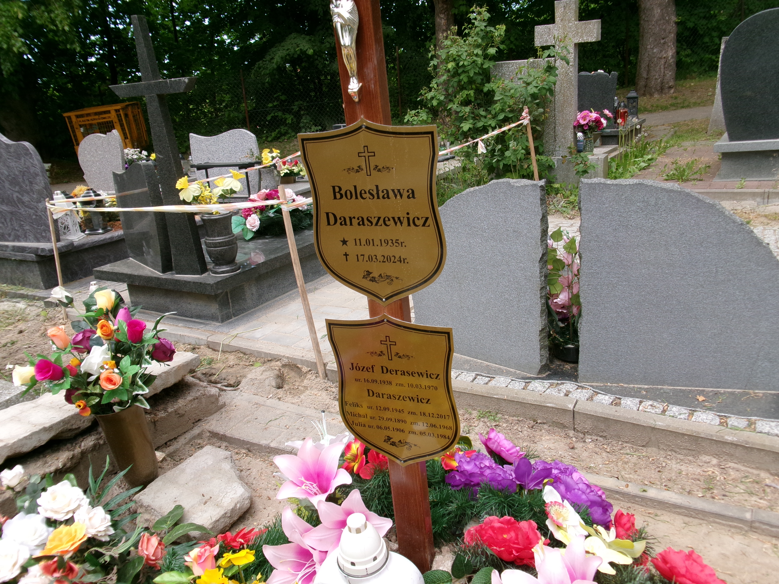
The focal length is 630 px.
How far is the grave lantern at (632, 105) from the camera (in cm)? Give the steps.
Edge pixels: (633, 89), (632, 117)
Physical span: about 34.4 cm
Apparent span = sqrt((633 - 632)^2 + (117 - 89)^2) = 28 px
Distance from the camera = focal length * physical span / apparent span = 630 * 34.4 / 28 = 774.0 cm
